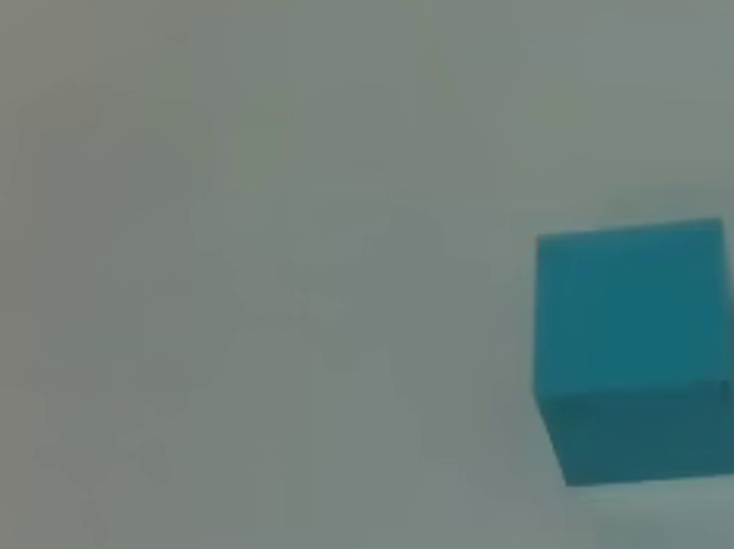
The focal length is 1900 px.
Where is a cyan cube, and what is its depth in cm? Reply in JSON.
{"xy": [638, 350], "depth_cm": 38.6}
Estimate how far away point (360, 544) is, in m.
0.418
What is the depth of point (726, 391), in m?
0.385
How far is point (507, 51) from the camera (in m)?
0.499
